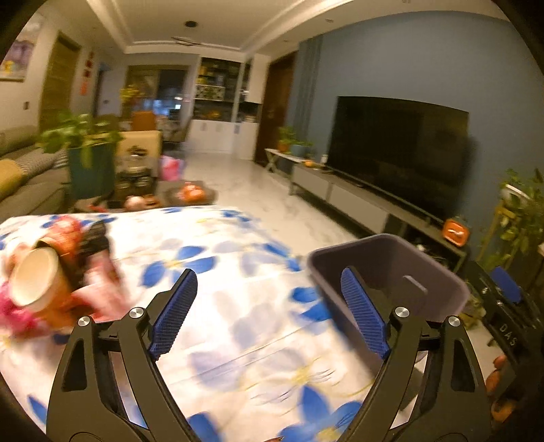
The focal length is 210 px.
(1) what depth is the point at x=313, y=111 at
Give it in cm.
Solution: Estimated at 255.1cm.
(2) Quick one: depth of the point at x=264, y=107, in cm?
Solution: Roughly 394.6cm from the viewpoint.
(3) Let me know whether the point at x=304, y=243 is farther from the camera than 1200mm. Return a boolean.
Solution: True
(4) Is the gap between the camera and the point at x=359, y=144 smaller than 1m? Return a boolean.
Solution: False
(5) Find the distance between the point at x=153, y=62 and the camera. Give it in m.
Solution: 3.112m from the camera.
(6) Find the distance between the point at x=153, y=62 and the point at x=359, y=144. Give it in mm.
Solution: roughly 4678mm
